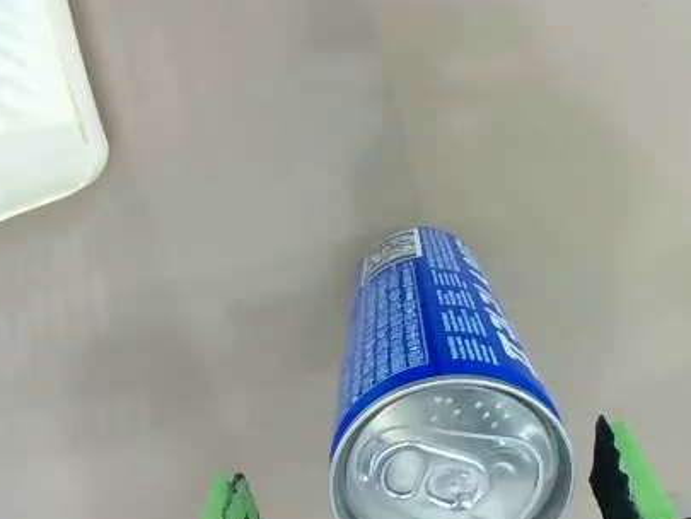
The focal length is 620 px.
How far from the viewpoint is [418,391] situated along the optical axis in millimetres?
113

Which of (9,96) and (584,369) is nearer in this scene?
(9,96)

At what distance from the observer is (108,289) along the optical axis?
0.252 m

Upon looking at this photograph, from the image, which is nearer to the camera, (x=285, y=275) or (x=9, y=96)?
(x=9, y=96)

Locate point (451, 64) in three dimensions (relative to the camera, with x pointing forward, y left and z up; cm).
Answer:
(22.1, -3.8, 7.3)

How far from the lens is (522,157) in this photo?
229 millimetres

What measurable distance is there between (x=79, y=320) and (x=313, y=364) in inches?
4.17

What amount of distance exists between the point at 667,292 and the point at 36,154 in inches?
9.82

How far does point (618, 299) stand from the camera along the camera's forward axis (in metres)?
0.241

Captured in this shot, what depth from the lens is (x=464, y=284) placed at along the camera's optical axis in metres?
0.169

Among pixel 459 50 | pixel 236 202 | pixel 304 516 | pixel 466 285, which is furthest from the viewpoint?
pixel 304 516

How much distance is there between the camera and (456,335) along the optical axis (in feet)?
0.428

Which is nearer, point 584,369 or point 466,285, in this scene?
point 466,285

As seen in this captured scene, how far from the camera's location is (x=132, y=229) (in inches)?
9.64

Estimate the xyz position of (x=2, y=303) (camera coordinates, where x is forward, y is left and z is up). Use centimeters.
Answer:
(25.7, 15.9, -1.7)

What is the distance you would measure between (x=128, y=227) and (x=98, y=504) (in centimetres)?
14.8

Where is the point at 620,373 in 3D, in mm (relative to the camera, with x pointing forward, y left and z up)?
(250, -120, -49)

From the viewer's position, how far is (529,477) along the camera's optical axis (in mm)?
115

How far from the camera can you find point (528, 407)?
0.112 metres

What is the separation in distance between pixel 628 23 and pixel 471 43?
6.3cm

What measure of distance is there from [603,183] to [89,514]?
29.3 centimetres

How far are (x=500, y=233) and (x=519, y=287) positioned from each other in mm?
24

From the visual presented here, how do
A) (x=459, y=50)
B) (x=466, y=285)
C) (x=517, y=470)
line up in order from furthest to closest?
(x=459, y=50), (x=466, y=285), (x=517, y=470)
